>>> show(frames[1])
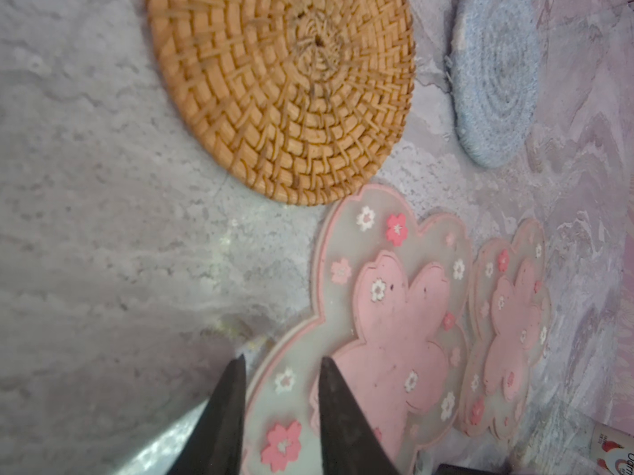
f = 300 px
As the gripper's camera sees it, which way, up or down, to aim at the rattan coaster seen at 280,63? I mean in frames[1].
Move the hand up.
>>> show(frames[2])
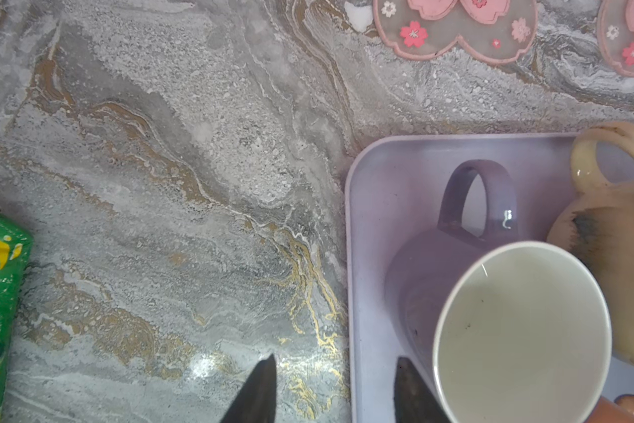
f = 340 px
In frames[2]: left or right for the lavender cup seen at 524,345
Right for the lavender cup seen at 524,345.
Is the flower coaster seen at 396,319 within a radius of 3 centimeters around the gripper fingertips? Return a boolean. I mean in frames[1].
False
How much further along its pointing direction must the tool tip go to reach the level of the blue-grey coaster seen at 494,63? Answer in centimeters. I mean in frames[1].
12.1 centimeters.
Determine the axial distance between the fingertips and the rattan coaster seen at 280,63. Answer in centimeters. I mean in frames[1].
Estimated 4.2 centimeters.
